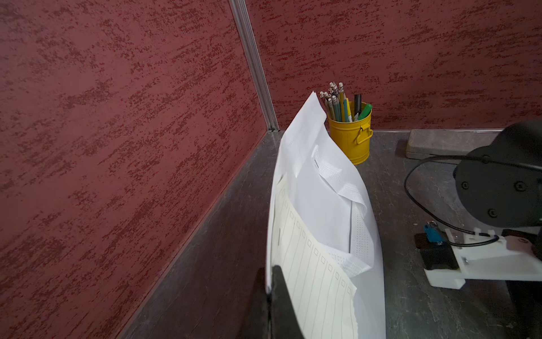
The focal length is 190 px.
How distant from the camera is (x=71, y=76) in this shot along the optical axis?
0.893 feet

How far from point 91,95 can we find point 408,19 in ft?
2.11

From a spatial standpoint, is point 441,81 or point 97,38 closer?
point 97,38

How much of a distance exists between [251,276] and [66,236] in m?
0.29

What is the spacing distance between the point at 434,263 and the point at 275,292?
0.754 feet

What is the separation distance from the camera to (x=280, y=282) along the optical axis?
0.08 meters

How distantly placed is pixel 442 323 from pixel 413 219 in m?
0.15

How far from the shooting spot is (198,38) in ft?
1.49

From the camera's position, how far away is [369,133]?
43.0cm

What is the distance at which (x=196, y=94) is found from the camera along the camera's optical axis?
45.7 centimetres

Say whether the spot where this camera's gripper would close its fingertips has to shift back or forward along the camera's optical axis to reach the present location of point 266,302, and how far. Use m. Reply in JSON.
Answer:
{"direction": "back", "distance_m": 0.024}

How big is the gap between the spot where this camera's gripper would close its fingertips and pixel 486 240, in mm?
246

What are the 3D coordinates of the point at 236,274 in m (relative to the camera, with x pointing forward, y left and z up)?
(0.360, 0.061, -0.187)

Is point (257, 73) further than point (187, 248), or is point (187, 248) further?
point (257, 73)

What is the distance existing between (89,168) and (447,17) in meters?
0.74

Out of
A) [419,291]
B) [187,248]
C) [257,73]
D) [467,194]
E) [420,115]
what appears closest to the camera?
[467,194]

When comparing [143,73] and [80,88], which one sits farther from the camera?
[143,73]

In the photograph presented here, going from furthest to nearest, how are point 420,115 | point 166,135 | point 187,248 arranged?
point 420,115, point 187,248, point 166,135

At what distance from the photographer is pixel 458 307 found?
0.810 ft

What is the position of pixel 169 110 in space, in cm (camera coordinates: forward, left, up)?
(40.2, 21.1, 11.5)

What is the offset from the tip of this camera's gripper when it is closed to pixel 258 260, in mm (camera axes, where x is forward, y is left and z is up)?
(274, 21, -116)

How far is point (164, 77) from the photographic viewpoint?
388mm

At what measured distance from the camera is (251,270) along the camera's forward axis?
1.177 ft

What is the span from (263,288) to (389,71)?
61.2 centimetres

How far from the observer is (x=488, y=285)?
0.832 feet

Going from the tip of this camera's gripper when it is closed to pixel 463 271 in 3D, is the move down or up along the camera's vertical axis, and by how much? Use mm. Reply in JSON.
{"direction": "down", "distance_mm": 49}

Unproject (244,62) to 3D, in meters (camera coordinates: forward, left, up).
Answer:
(0.618, 0.079, 0.320)
